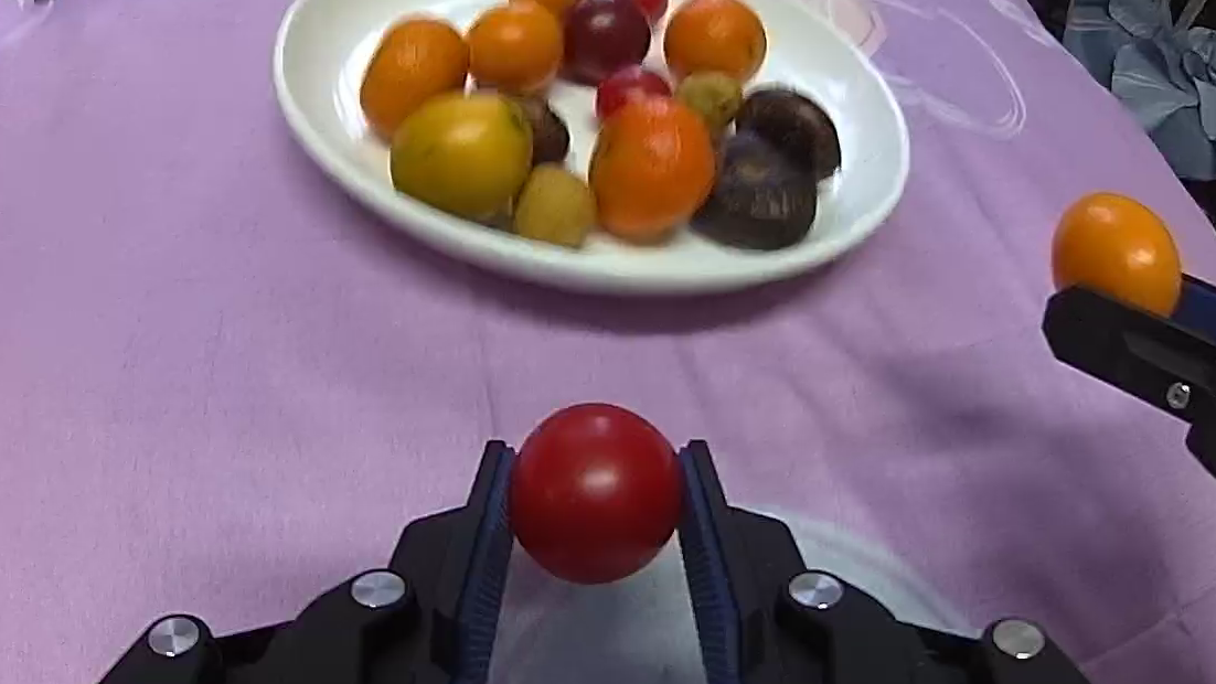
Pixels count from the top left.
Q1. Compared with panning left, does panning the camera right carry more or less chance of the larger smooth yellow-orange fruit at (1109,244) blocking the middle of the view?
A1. more

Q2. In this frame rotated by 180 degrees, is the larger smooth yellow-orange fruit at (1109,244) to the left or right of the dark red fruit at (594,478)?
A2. left

